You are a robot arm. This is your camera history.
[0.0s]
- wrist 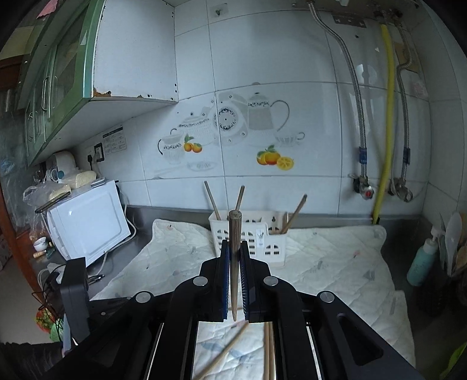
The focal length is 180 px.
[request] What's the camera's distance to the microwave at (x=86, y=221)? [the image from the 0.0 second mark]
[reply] Approximately 0.482 m.
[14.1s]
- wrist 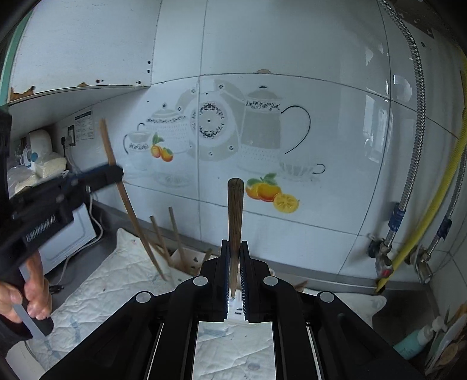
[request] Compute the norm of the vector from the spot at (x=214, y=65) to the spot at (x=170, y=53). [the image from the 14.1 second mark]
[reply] Approximately 0.110 m.
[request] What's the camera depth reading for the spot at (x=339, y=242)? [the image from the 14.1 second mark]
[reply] Approximately 0.303 m.
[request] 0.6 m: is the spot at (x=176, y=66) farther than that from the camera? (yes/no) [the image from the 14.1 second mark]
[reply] No.
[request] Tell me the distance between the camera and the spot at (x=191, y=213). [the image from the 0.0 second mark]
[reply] Approximately 0.601 m.
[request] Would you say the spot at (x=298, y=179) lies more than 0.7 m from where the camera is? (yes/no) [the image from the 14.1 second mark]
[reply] No.
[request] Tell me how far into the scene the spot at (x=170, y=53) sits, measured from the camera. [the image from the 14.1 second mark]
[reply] Approximately 0.281 m.
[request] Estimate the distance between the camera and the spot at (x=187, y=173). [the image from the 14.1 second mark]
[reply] Approximately 0.368 m.
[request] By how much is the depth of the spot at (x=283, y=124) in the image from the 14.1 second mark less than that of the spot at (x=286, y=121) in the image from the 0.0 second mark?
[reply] 0.164 m.
